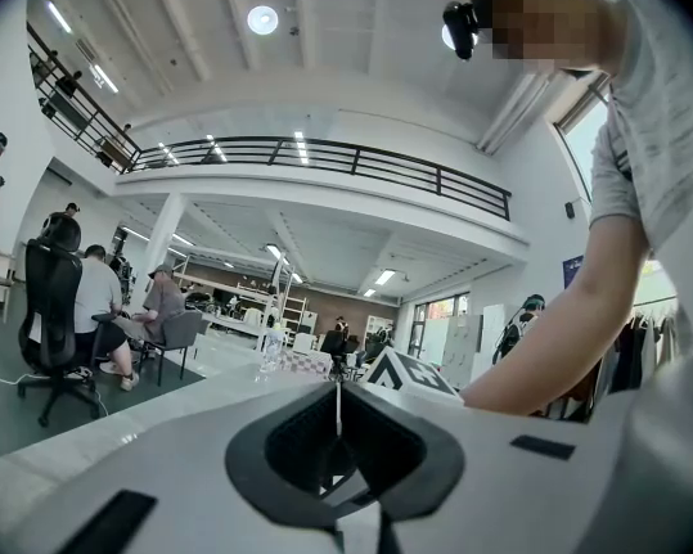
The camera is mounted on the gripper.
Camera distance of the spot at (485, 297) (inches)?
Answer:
It's roughly 115.3 inches from the lens.
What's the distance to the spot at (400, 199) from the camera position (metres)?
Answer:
Close to 2.210 metres.
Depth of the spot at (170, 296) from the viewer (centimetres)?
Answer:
The depth is 139.4 centimetres.
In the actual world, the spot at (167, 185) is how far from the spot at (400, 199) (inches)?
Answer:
My estimate is 137.8 inches.
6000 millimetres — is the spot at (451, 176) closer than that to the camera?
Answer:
Yes.
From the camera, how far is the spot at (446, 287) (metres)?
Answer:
4.192 metres or so.
